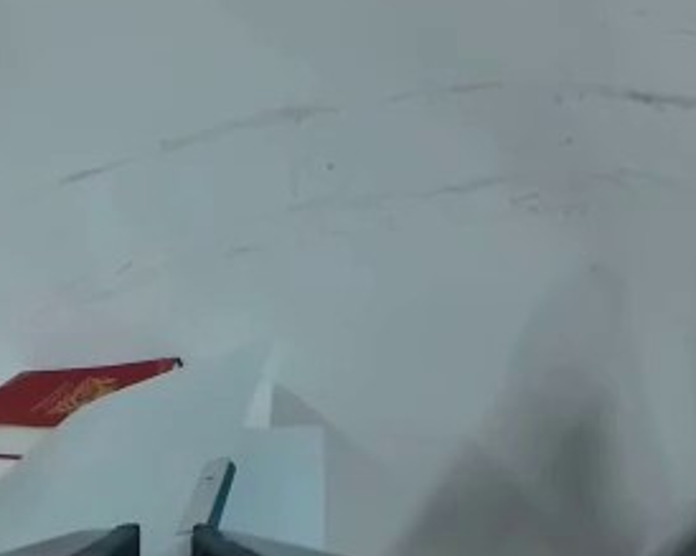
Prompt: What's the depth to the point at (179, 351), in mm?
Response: 459 millimetres

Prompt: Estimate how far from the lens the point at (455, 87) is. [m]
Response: 0.449 metres

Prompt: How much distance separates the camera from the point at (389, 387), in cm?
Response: 51.2 centimetres

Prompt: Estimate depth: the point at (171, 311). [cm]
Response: 44.8 centimetres

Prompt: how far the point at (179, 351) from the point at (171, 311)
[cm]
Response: 5.7 centimetres

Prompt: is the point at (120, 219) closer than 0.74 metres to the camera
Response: Yep

